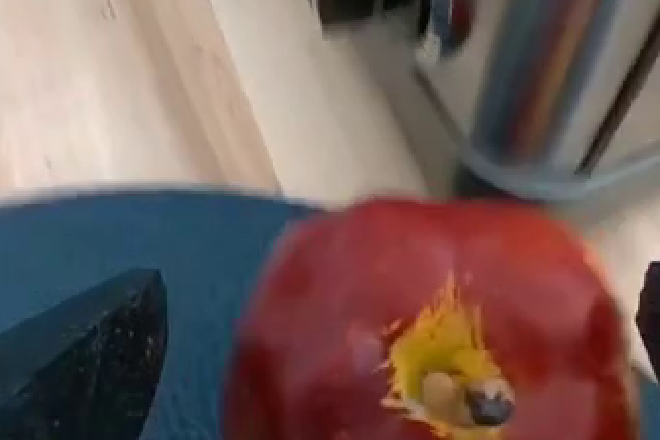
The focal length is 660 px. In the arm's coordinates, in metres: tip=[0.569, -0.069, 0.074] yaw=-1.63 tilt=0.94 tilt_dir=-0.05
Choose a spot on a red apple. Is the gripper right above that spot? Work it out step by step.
Red apple: at (434, 357)
Where the gripper would land: (412, 280)
Error right in the picture ≈ 0.002 m
Error up in the picture ≈ -0.015 m
Picture right, in the arm's axes = (cos(yaw), sin(yaw)) = (cos(-1.63), sin(-1.63)) = (-0.059, -0.998)
Picture up, in the arm's axes = (-sin(yaw), cos(yaw)) = (0.998, -0.059)
Move = error right * picture right + error up * picture up = 0.002 * (-0.059, -0.998) + (-0.015) * (0.998, -0.059) = (-0.015, -0.001) m
Goal = tip + move = (0.569, -0.069) + (-0.015, -0.001) = (0.554, -0.070) m
Distance to move = sqrt((-0.015)^2 + (-0.001)^2) = 0.015 m
Lined up (within 0.02 m)? 0.015 < 0.02, so yes
